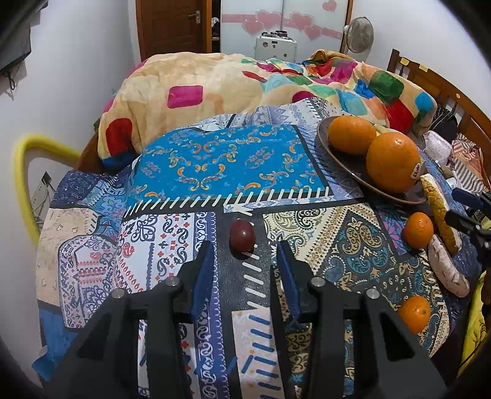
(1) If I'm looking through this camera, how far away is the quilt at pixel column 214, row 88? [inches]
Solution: Around 16.6 inches.
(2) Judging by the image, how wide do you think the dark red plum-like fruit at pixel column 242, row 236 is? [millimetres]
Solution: Around 19 millimetres.
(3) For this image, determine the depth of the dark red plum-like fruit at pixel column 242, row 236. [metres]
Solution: Around 0.135 metres.
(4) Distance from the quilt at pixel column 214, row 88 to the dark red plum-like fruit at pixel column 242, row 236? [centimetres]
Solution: Around 42.7 centimetres.
